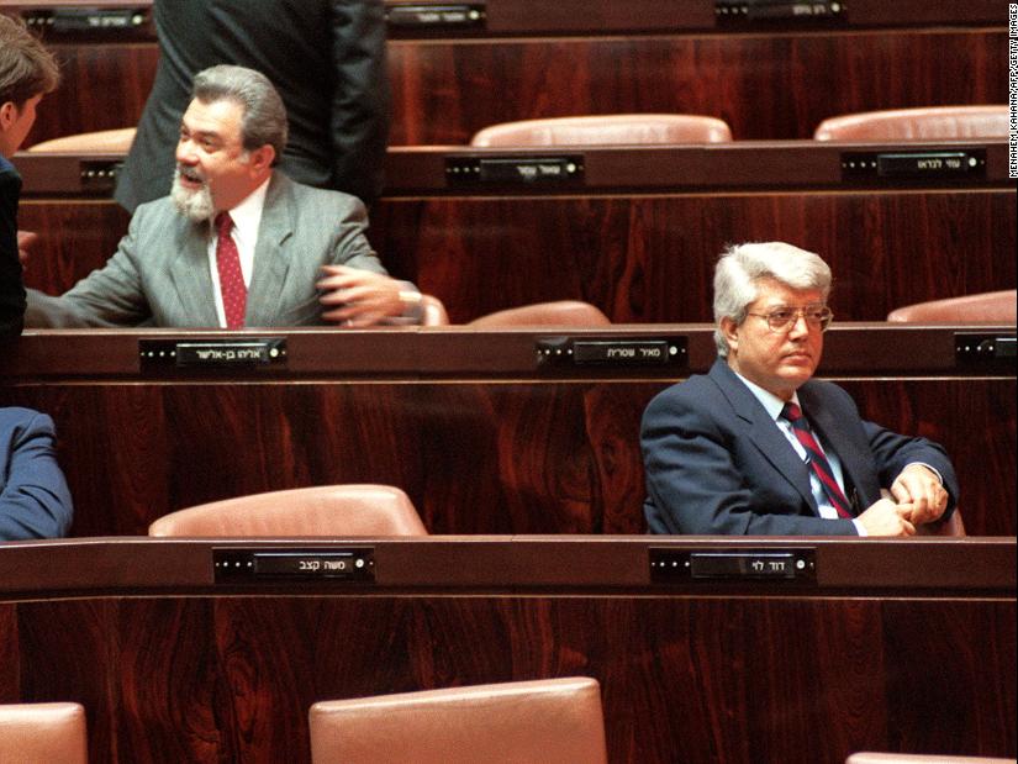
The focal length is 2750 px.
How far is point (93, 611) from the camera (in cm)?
412.8
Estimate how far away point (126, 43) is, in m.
5.96
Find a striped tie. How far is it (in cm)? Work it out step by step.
Position in the image: (816, 458)
Edge pixels: (787, 404), (847, 516)
Size in pixels = √((847 − 787)² + (516 − 404)²) = 127 px
Actual size ≈ 21.4 cm
Depth = focal length × actual size ÷ size in pixels = 2750 × 21.4 ÷ 127 = 463.4 cm
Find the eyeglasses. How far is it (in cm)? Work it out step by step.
Position in the image: (792, 314)
Edge pixels: (749, 315), (831, 315)
Size in pixels = 831 − 749 = 82 px
Actual size ≈ 13.6 cm
Depth = focal length × actual size ÷ size in pixels = 2750 × 13.6 ÷ 82 = 456.1 cm
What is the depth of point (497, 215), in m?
5.43
